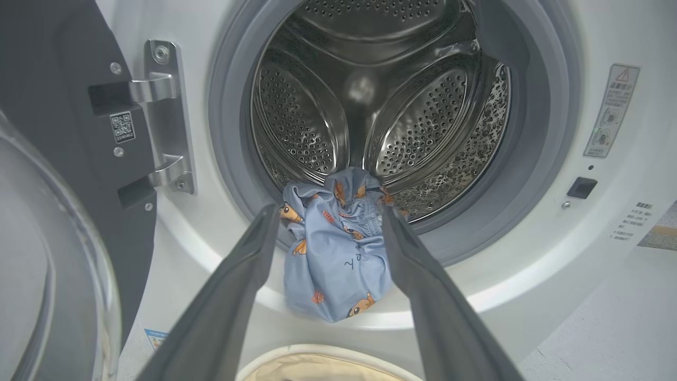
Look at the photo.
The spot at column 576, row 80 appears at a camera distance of 204 millimeters.
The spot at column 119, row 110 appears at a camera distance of 182 millimeters.
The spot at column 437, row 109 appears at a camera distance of 583 millimeters.
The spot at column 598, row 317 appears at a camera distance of 734 millimeters.
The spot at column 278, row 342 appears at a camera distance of 376 millimeters.
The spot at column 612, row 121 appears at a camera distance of 222 millimeters.
